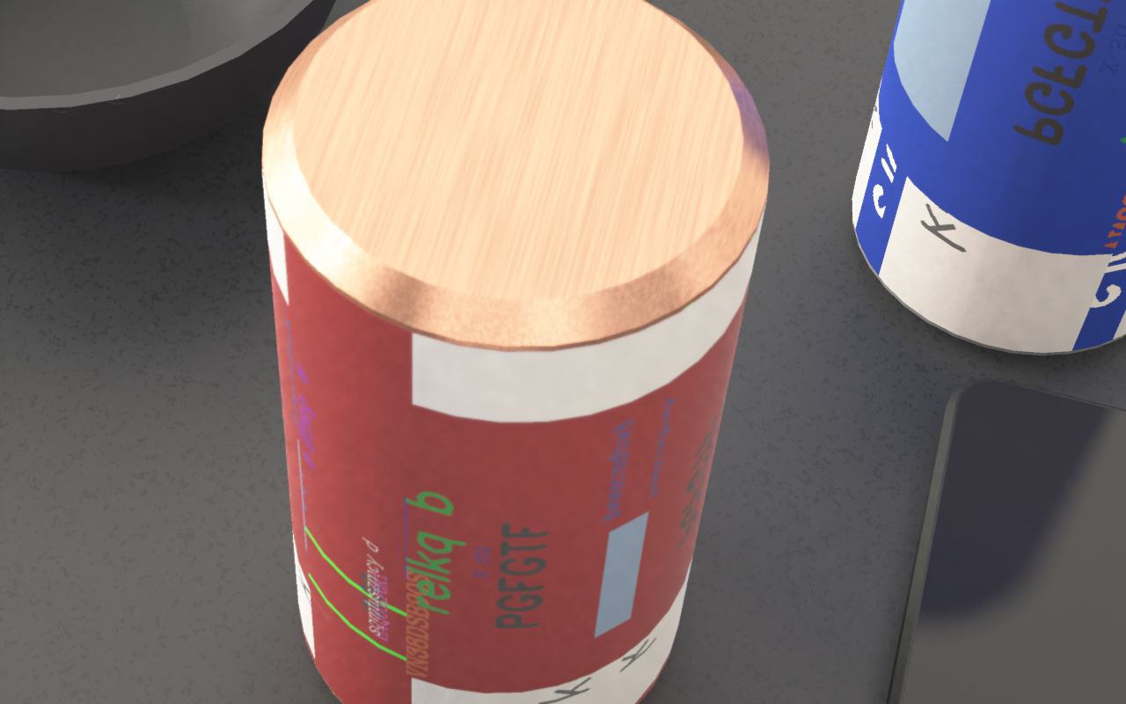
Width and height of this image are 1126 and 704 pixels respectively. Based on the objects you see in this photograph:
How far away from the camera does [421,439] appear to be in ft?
0.878

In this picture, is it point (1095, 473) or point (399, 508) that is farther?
point (1095, 473)

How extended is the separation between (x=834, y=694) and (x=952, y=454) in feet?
0.171

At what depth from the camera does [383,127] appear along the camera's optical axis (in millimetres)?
264

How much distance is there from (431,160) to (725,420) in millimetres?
142

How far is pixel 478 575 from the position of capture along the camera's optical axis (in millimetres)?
291

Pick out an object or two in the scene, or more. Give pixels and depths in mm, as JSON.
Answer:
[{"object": "can", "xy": [504, 338], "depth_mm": 248}]

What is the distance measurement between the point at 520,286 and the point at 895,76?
6.01 inches

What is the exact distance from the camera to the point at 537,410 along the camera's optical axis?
0.851 feet

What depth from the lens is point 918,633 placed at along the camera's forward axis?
0.355 m

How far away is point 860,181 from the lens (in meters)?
0.409

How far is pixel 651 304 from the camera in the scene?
25.2cm

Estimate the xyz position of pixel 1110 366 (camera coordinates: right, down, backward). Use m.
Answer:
(0.107, 0.003, -0.403)

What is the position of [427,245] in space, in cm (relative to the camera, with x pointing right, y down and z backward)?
(-1.6, -1.3, -25.2)

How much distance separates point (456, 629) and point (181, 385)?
0.106m

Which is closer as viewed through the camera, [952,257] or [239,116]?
[952,257]

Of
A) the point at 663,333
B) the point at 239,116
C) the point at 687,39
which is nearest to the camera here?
the point at 663,333

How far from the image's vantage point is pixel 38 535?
1.199ft
